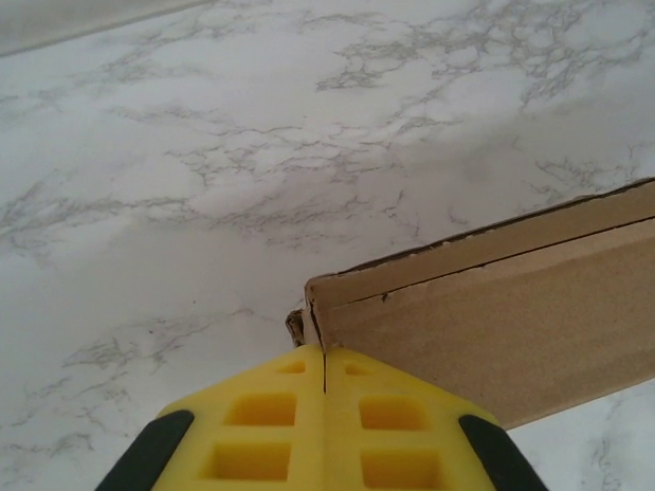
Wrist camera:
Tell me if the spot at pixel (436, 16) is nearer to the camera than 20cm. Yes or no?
no
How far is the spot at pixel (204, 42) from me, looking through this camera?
The camera is 42.4cm from the spot at pixel (204, 42).
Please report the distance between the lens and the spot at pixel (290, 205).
Estimated at 34.1cm.
